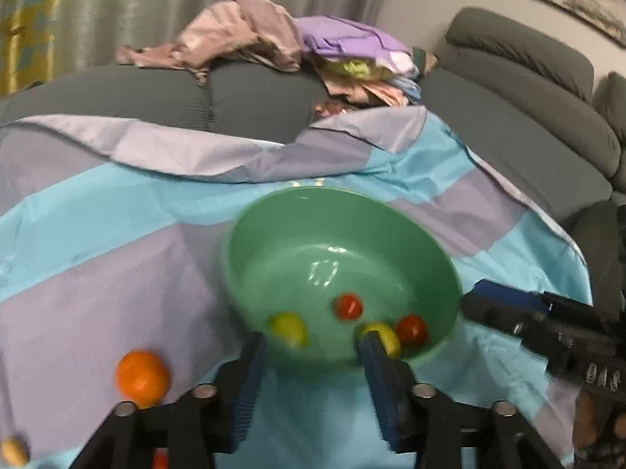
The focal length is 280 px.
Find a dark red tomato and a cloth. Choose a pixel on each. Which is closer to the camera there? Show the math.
Dark red tomato: pixel (348, 306), depth: about 25.3 cm
Cloth: pixel (240, 39), depth: about 37.5 cm
Compare the depths: 25.3 < 37.5
Closer to the camera: dark red tomato
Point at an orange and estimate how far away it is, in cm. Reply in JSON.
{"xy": [141, 375], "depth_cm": 15.6}
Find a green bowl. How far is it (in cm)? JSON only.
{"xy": [302, 246], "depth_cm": 30.9}
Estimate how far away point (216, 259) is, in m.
0.261
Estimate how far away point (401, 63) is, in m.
0.504
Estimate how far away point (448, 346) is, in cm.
26.6
